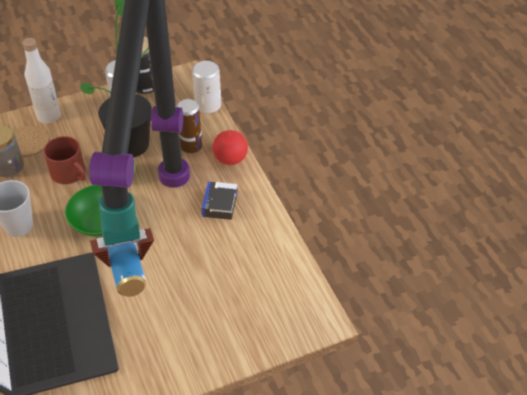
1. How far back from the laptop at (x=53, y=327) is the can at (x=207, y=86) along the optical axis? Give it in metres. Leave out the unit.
0.36
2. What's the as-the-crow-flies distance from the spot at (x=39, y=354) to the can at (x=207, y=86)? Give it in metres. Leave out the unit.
0.76
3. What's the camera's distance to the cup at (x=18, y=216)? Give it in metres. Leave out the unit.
1.80
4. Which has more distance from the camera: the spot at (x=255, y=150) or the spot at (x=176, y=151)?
spot at (x=255, y=150)
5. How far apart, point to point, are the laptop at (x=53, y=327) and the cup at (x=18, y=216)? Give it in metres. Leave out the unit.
0.27
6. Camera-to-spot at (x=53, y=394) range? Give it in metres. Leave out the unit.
1.60
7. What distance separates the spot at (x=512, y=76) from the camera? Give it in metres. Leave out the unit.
3.60
